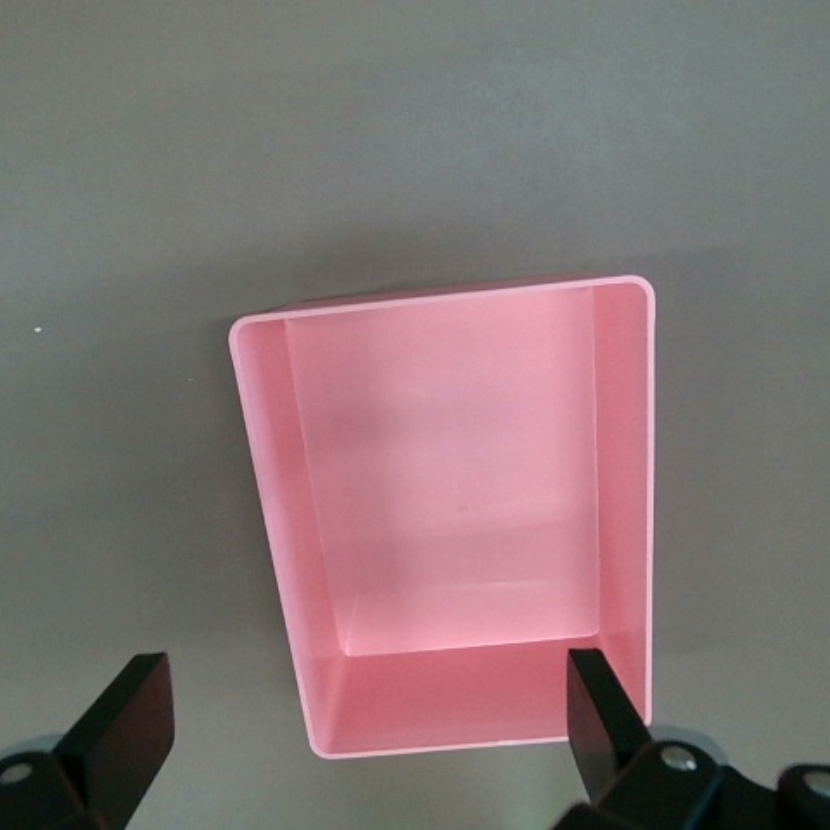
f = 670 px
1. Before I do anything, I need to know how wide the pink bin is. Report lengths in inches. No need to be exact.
10
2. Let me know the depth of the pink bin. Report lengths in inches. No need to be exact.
20
